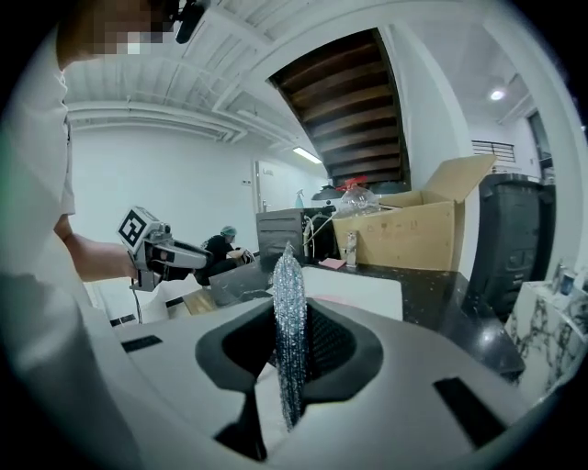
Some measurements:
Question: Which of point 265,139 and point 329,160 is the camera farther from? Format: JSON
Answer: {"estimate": "point 265,139"}

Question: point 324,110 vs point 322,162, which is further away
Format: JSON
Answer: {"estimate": "point 322,162"}

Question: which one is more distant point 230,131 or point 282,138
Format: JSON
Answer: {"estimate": "point 282,138"}

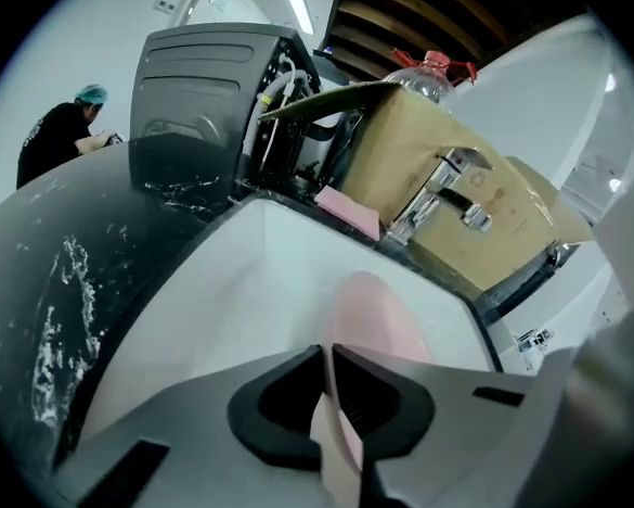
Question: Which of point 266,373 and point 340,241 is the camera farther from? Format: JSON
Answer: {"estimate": "point 340,241"}

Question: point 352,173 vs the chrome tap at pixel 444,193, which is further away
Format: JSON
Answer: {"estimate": "point 352,173"}

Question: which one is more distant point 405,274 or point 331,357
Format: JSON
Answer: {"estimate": "point 405,274"}

